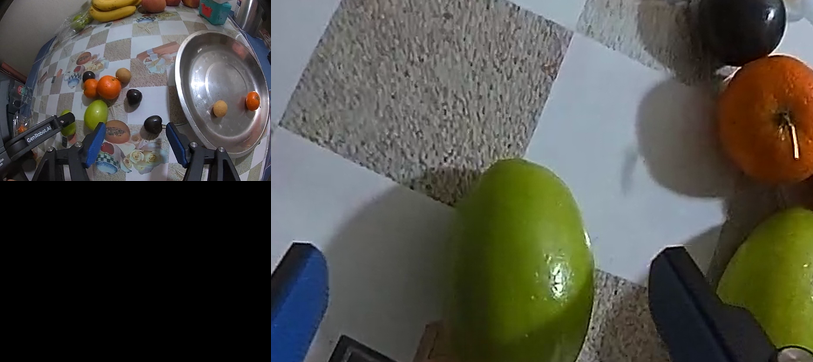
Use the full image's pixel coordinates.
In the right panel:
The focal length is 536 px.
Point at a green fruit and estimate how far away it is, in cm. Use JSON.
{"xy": [523, 276], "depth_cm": 11.0}
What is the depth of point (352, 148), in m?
0.144
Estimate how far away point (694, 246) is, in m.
0.148
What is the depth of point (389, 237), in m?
0.140
